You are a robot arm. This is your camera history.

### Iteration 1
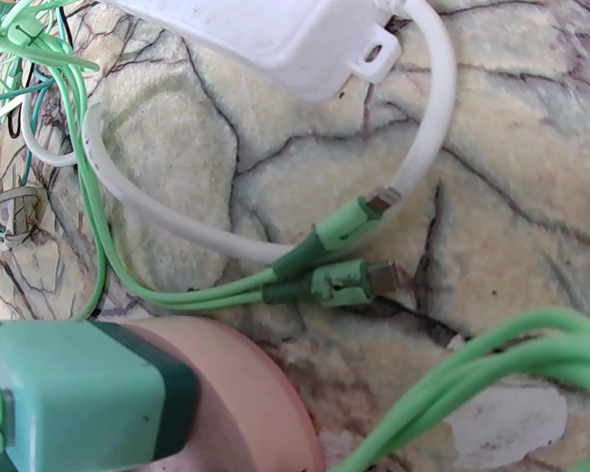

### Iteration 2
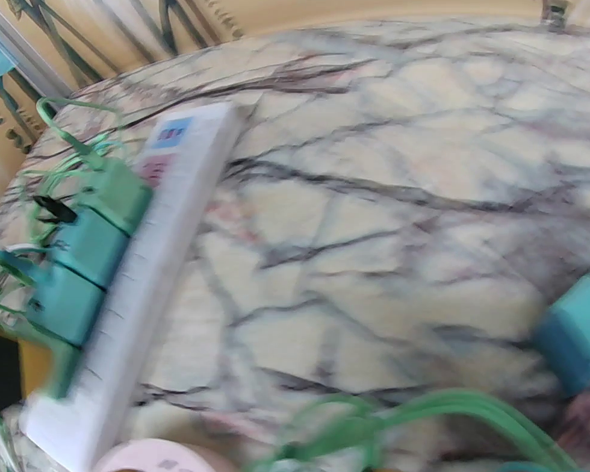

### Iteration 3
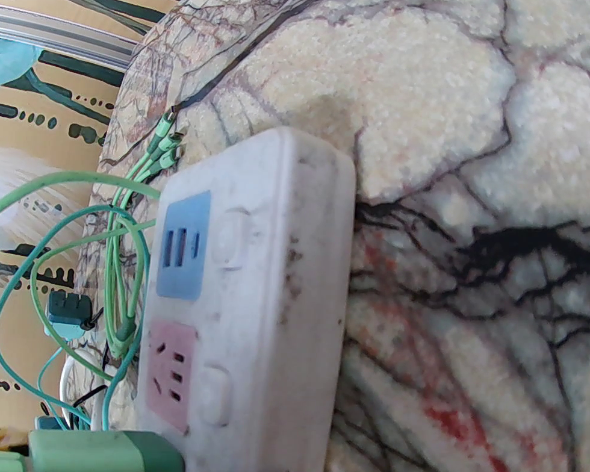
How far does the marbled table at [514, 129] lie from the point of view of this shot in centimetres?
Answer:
8.2 centimetres
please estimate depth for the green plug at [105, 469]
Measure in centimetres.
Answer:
8.9 centimetres
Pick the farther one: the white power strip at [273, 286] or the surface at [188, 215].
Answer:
the surface at [188, 215]
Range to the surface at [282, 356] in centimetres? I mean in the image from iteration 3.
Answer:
9.2 centimetres
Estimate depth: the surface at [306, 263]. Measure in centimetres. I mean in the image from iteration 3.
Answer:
9.8 centimetres
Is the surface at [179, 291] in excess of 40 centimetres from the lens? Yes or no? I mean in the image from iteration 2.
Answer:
no
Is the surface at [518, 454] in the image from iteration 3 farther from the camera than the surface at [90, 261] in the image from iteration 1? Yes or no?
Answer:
no
